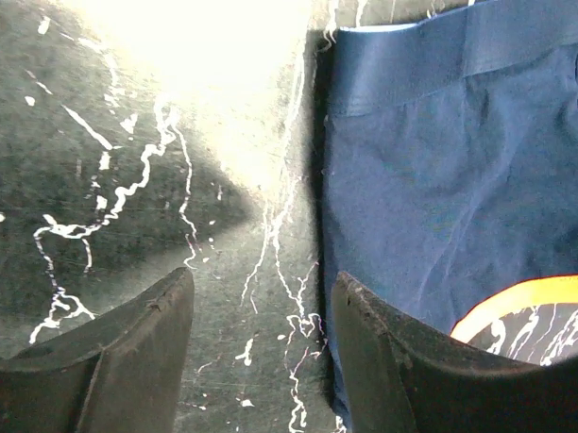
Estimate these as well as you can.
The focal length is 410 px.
If the navy cloth seen at (470, 186) were pushed to the right in the image, would it end up nearer the photo's centre?
no
If the navy cloth seen at (470, 186) were slid straight up to the top edge of the photo, would it still be in the left half?
no
